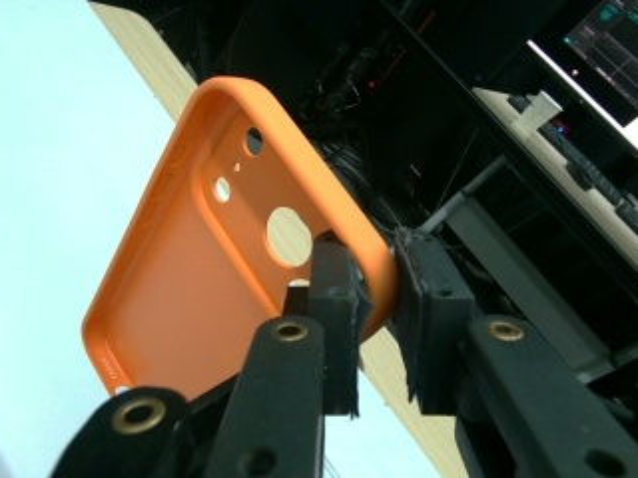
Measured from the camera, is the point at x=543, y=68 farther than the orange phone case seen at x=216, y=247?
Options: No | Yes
Yes

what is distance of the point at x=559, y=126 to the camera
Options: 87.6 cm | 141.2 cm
141.2 cm

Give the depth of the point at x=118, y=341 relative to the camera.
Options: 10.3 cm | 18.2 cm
18.2 cm

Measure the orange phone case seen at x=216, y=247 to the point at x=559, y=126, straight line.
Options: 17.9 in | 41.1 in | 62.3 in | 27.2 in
62.3 in

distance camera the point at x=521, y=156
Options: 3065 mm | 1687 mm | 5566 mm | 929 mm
929 mm

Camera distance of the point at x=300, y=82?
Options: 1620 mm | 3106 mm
1620 mm

